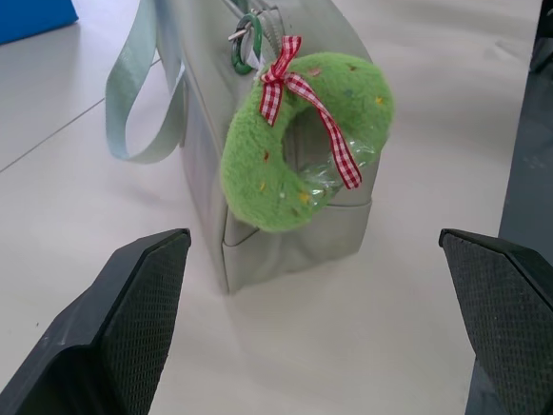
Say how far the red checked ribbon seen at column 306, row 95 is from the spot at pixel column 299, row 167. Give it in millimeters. About 33 mm.
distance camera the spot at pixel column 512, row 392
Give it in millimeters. About 69 mm.
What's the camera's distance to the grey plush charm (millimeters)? I can't answer that: there isn't a grey plush charm in the photo.
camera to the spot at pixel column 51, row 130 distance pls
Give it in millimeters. About 349 mm.
